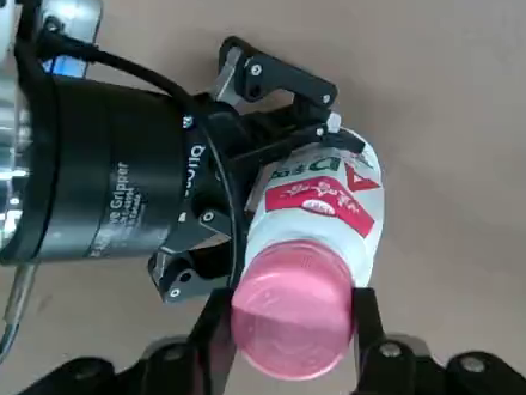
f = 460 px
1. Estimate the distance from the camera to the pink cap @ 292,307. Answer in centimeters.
roughly 13.7cm
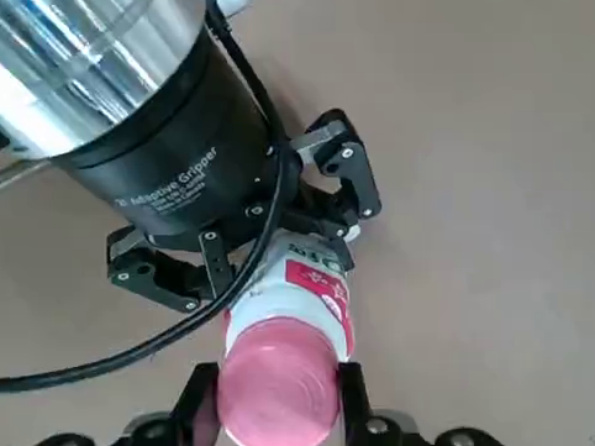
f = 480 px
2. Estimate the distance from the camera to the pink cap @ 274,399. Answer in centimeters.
roughly 14.6cm
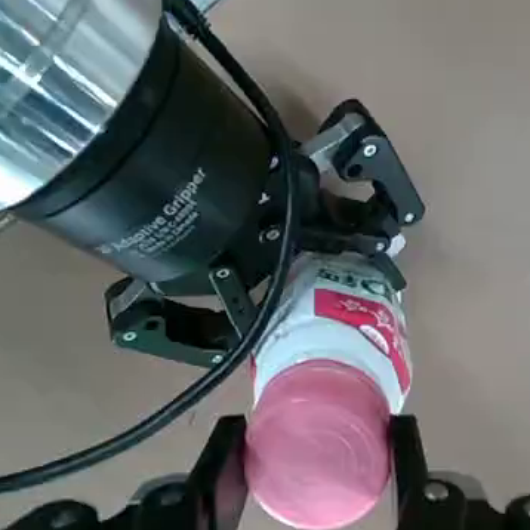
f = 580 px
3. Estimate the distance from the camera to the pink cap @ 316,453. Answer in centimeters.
roughly 14.2cm
